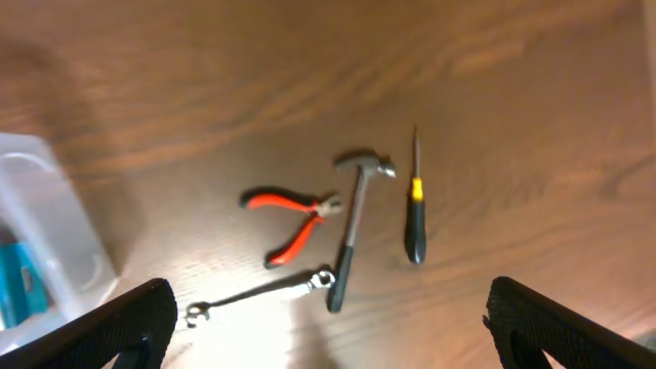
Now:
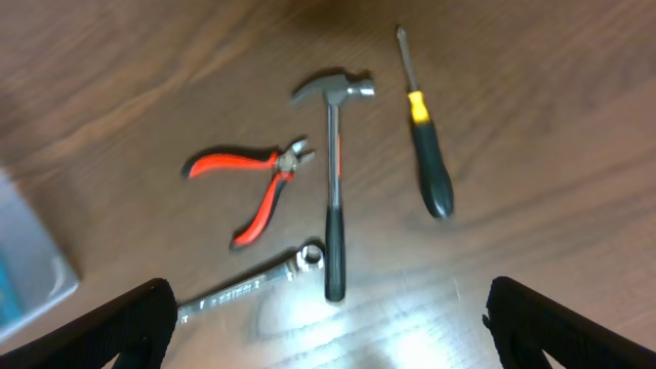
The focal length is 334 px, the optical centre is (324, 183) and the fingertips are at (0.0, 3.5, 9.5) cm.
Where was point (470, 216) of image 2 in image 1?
[430, 264]
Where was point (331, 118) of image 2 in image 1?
[361, 185]
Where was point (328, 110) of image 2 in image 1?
[360, 178]
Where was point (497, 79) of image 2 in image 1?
[463, 180]
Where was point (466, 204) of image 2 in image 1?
[429, 255]
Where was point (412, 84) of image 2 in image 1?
[417, 173]
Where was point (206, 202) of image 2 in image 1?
[251, 227]
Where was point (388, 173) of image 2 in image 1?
[386, 227]
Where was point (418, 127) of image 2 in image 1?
[415, 202]
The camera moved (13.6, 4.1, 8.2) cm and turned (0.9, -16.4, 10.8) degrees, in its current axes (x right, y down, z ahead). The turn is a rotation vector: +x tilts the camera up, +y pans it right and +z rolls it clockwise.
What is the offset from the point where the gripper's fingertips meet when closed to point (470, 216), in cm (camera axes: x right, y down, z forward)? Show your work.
Match in image 1: (430, 264)
Lens distortion: small
With the camera's turn undone = (430, 264) rotated by (-0.9, 16.4, -10.8) degrees = (567, 248)
Parallax in x = 567 - 470 = 97 px
Pixels from centre = 567 - 324 = 243 px
Depth = (focal length * move right - pixels from centre * move ahead) / parallax = (334 * 13.6 - 243 * 8.2) / 97 = (4542.4 - 1992.6) / 97 = 2549.8 / 97 = 26.3 cm
Right of the camera = (x - centre x) * depth / focal length = (470 - 324) * 26.3 / 334 = 11.5 cm
Down from the camera = (y - centre y) * depth / focal length = (216 - 183) * 26.3 / 334 = 2.6 cm
From the fingertips = (right, down, depth) - fingertips = (11.5, 2.6, 26.3) - (0.0, 3.5, 9.5) = (11.5, -0.9, 16.8) cm
Between the fingers? no
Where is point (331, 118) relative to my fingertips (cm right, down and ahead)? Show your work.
Match in image 1: (361, 185)
Lens distortion: small
With the camera's turn undone = (361, 185) rotated by (-0.9, 16.4, -10.8) degrees = (463, 174)
Parallax in x = 463 - 331 = 132 px
Pixels from centre = 463 - 324 = 139 px
Depth = (focal length * move right - pixels from centre * move ahead) / parallax = (334 * 13.6 - 139 * 8.2) / 132 = (4542.4 - 1139.8) / 132 = 3402.6 / 132 = 25.8 cm
Right of the camera = (x - centre x) * depth / focal length = (331 - 324) * 25.8 / 334 = 0.5 cm
Down from the camera = (y - centre y) * depth / focal length = (118 - 183) * 25.8 / 334 = -5.0 cm
From the fingertips = (right, down, depth) - fingertips = (0.5, -5.0, 25.8) - (0.0, 3.5, 9.5) = (0.5, -8.5, 16.3) cm
Between the fingers? no
